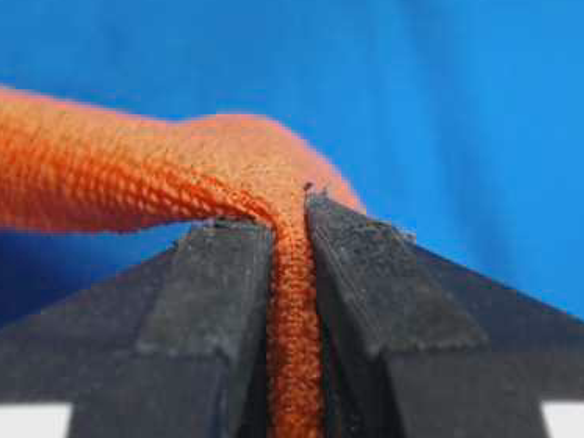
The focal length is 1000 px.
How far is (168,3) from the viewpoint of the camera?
1.220 feet

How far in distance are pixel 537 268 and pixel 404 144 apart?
61 mm

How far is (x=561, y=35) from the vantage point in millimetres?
360

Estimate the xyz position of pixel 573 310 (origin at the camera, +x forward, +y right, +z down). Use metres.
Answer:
(0.322, 0.089, 0.029)

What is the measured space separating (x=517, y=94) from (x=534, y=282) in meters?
0.07

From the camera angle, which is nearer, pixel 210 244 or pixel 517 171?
pixel 210 244

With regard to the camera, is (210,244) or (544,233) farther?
(544,233)

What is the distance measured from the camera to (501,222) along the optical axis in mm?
334

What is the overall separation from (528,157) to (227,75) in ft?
0.36

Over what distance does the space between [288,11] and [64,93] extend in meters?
0.09

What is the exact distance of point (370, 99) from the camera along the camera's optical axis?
35.3 cm

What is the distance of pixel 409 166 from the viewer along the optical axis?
342mm

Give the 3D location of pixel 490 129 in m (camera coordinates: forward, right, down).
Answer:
(0.347, 0.069, -0.031)

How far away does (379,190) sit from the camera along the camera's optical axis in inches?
13.37

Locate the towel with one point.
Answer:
[0, 150]

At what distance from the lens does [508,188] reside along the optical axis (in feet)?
1.11

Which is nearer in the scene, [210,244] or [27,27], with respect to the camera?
[210,244]

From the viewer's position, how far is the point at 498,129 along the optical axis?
347 mm
